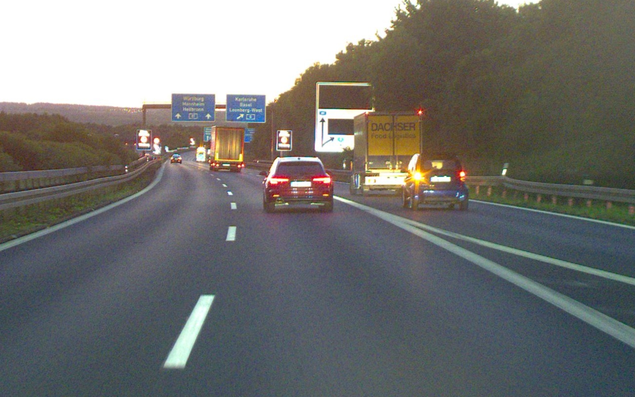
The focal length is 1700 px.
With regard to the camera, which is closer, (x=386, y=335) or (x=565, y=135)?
(x=386, y=335)

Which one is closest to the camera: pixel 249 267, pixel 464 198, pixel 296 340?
pixel 296 340

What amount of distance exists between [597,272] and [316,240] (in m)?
9.06

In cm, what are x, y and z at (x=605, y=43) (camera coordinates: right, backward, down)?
(1346, -7969, -722)

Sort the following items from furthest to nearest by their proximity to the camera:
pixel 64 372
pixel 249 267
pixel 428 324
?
1. pixel 249 267
2. pixel 428 324
3. pixel 64 372

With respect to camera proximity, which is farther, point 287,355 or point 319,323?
point 319,323

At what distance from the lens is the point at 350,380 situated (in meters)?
11.5

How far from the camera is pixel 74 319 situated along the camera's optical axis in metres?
15.5

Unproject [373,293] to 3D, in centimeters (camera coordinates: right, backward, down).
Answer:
(61, -1856, 104)

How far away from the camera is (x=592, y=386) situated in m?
11.2

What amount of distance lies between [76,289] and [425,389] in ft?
28.6

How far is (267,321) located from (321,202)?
90.0 feet

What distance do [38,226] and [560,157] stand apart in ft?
145

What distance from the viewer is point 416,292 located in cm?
1863

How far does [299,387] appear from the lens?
11.2 meters

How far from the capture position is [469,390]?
1116 centimetres

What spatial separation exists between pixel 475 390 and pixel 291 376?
56.1 inches

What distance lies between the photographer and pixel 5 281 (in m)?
19.9

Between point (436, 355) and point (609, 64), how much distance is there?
222 feet

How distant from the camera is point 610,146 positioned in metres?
72.6

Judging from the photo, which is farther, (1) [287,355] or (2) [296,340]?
(2) [296,340]

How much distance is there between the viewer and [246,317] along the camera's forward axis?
15.8m

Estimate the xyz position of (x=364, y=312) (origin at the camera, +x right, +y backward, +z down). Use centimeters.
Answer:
(46, -1649, 109)
